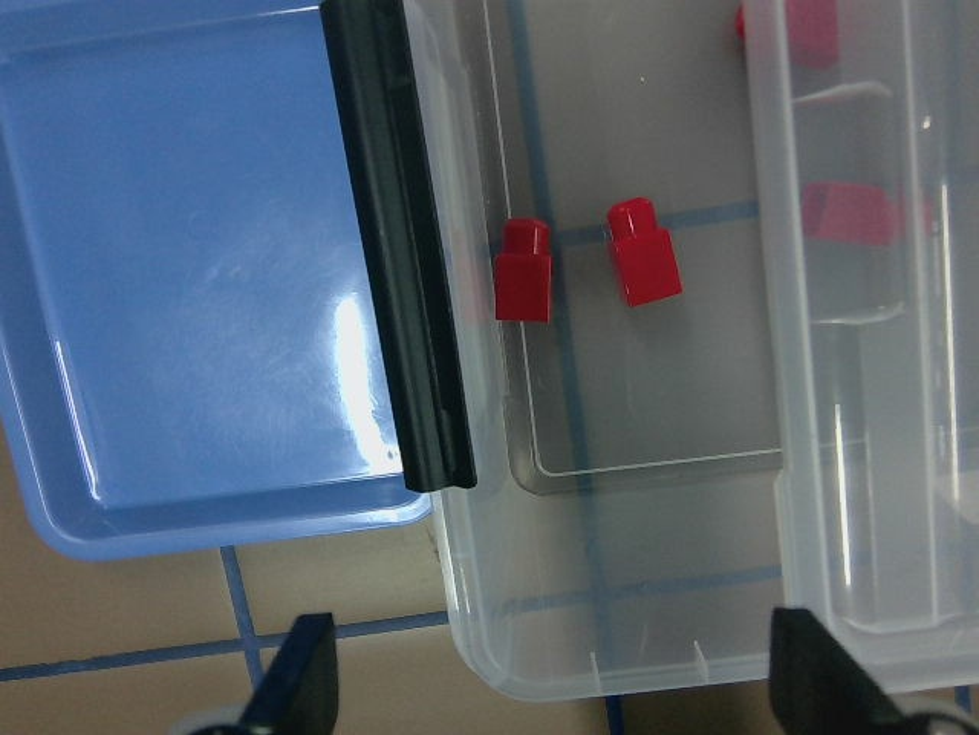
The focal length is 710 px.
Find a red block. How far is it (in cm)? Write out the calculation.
Position in the image: (640, 245)
Edges: (629, 200), (655, 301)
Span in the image = sqrt((655 - 629)**2 + (301 - 200)**2) = 104 px
True span ~ 5.8 cm
Distance from the camera = focal length * true span / span in the image = 710 * 5.8 / 104 = 39.6 cm
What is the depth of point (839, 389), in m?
0.441
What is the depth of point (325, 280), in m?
0.432
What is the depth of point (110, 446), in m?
0.453
